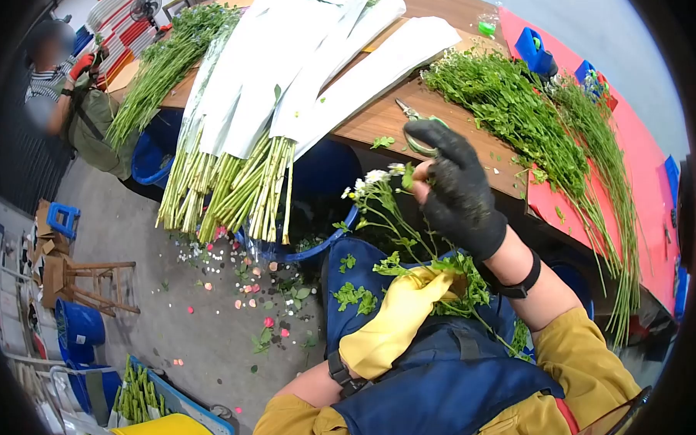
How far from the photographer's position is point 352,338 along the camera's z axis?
307 millimetres

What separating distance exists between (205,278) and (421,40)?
1473 millimetres

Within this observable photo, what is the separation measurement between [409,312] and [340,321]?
0.738 ft

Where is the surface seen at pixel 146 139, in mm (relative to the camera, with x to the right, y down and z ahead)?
(-1194, -467, 967)

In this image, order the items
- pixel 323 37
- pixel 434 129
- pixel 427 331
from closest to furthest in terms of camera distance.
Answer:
1. pixel 434 129
2. pixel 427 331
3. pixel 323 37

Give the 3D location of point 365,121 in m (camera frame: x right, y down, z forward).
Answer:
(0.037, -0.197, 0.456)

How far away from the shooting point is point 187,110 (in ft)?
1.580

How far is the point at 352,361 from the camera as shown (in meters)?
0.270

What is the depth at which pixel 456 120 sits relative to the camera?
439mm

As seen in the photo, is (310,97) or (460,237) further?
(310,97)

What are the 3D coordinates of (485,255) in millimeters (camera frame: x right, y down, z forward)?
(150, 41, 224)

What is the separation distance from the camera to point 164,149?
1.027m

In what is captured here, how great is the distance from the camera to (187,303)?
3.619ft

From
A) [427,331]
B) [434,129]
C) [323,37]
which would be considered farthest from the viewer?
[323,37]

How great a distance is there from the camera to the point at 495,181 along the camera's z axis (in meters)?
0.386

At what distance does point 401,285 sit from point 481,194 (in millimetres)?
175

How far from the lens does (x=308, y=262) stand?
110.6 centimetres

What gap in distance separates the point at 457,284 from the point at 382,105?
0.383 m

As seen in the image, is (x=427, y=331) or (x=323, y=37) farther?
(x=323, y=37)

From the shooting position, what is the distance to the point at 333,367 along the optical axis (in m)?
0.277

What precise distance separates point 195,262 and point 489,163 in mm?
1468

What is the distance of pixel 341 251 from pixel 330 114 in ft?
1.028
